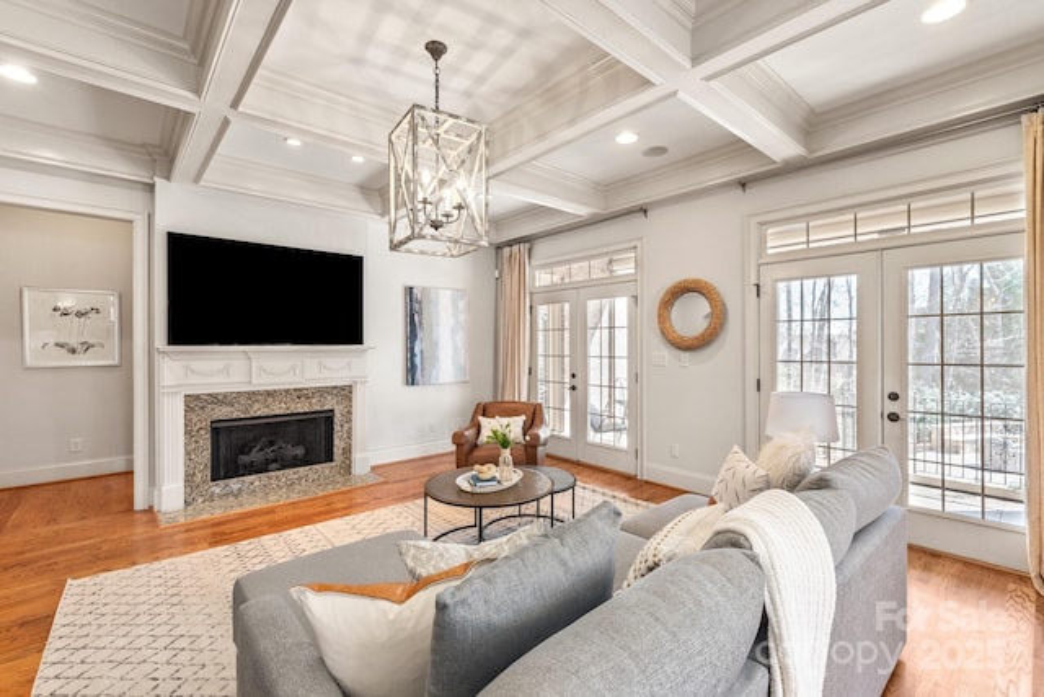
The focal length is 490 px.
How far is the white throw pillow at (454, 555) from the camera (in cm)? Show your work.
Opposite edges: (398, 551), (548, 529)
Physical size ≈ 38.9 cm
Size in pixels = sqrt((548 - 398)^2 + (551 - 529)^2) = 152 px
Depth = focal length * physical size / size in pixels = 490 * 38.9 / 152 = 125.4 cm
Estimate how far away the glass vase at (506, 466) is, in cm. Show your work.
Opposite edges: (506, 448), (506, 483)
Physical size ≈ 23.2 cm
Size in pixels = 483 - 448 = 35 px
Depth = focal length * physical size / size in pixels = 490 * 23.2 / 35 = 324.8 cm
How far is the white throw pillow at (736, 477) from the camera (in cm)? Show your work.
Opposite edges: (753, 461), (715, 503)
Physical size ≈ 24.7 cm
Size in pixels = sqrt((753 - 715)^2 + (503 - 461)^2) = 57 px
Depth = focal length * physical size / size in pixels = 490 * 24.7 / 57 = 212.3 cm
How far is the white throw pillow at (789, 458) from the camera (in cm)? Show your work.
Opposite edges: (755, 461), (815, 461)
Physical size ≈ 25.3 cm
Size in pixels = 815 - 755 = 60 px
Depth = focal length * physical size / size in pixels = 490 * 25.3 / 60 = 206.6 cm
